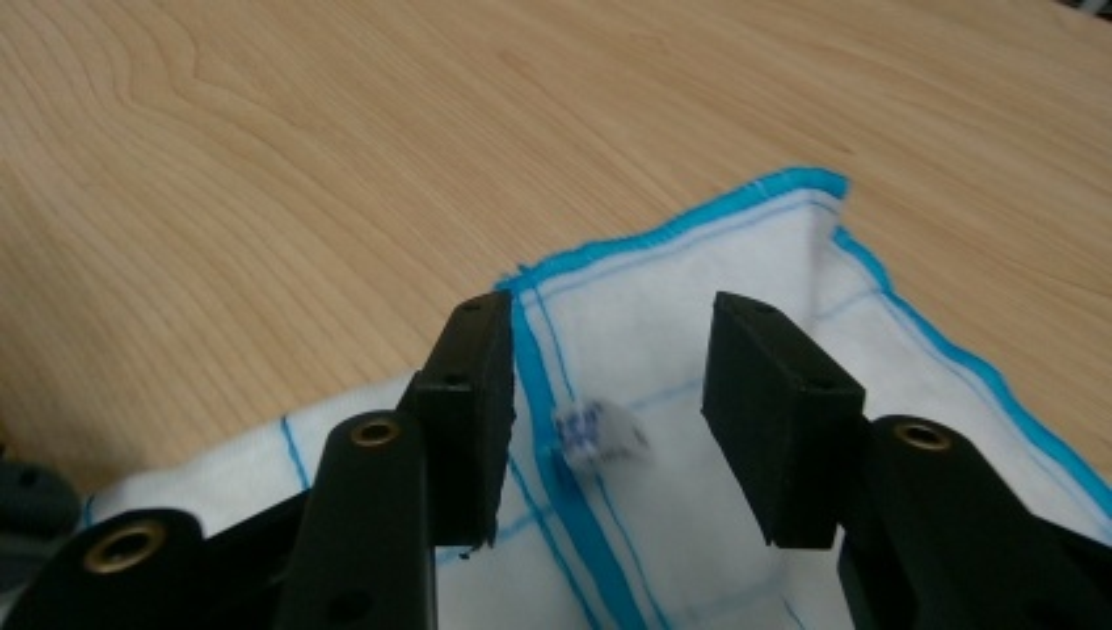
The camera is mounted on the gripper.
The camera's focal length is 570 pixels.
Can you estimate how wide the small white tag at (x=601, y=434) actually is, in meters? Best guess: 0.022 m.
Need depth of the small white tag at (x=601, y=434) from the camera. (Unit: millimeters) I'd say 153 mm.
